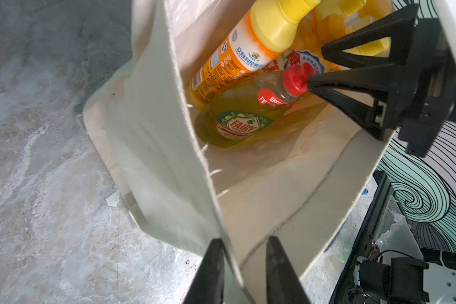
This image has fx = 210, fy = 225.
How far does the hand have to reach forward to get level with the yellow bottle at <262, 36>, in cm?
16.5 centimetres.

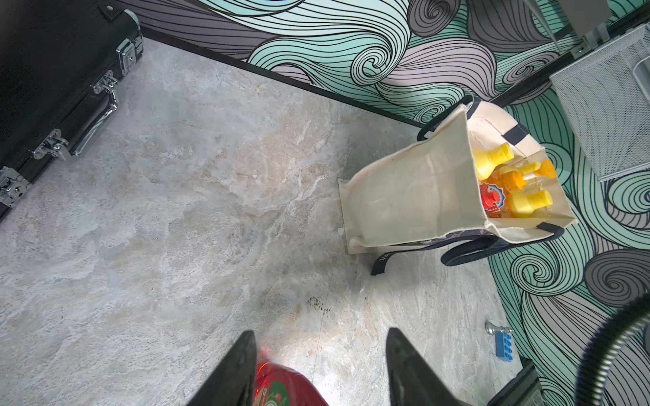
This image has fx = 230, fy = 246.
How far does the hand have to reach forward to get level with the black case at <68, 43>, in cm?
24.5 centimetres.

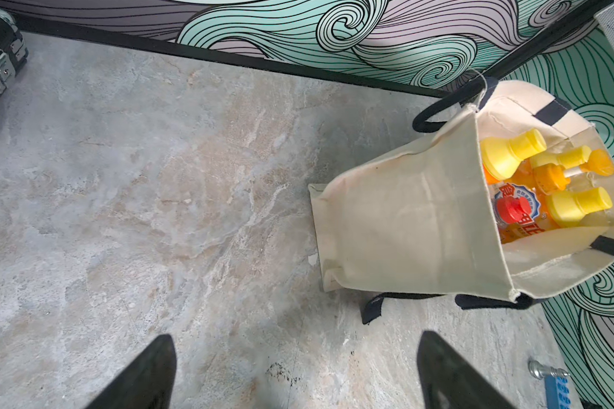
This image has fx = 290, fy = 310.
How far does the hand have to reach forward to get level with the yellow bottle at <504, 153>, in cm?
26.6 centimetres.

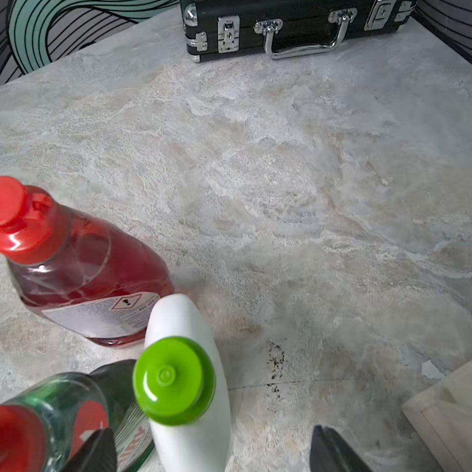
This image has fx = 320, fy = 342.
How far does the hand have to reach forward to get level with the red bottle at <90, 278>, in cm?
7.8 centimetres.

